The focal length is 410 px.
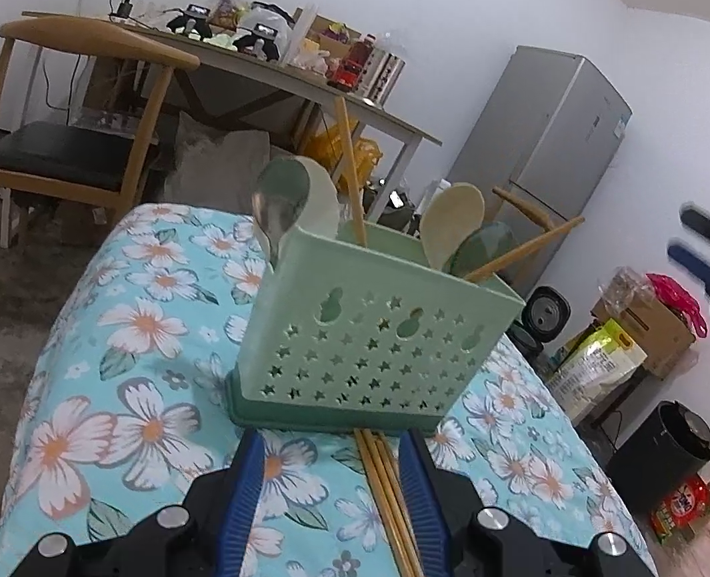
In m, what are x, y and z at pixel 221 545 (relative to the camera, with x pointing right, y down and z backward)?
(-0.026, 0.051, -0.067)

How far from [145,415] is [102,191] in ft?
2.183

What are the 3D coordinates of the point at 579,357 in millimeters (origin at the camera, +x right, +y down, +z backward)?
(1017, 279, -1631)

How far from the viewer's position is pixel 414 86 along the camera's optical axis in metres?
2.234

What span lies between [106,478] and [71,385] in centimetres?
7.1

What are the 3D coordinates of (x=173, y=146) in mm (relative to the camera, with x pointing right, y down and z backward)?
(-642, -534, -1321)

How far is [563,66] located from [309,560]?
246.0cm

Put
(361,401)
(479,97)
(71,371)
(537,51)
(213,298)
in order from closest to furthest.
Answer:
(71,371) < (361,401) < (213,298) < (537,51) < (479,97)

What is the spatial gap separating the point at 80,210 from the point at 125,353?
3.781ft

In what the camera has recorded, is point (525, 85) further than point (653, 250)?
Yes

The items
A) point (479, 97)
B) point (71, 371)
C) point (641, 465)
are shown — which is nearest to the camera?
point (71, 371)

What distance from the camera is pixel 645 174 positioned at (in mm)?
1932

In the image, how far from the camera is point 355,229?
0.281m

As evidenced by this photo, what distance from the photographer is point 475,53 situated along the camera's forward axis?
2191mm

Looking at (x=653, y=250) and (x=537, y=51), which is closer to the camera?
(x=653, y=250)

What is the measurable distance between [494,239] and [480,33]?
249.6cm

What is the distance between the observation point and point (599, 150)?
2.029 metres

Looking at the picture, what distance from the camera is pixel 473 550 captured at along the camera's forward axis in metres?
0.069

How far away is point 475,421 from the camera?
1.237ft

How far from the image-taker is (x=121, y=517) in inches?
5.99

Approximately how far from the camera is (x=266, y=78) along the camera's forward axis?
0.928m

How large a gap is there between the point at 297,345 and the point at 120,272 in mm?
188

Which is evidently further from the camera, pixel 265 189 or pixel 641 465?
pixel 641 465
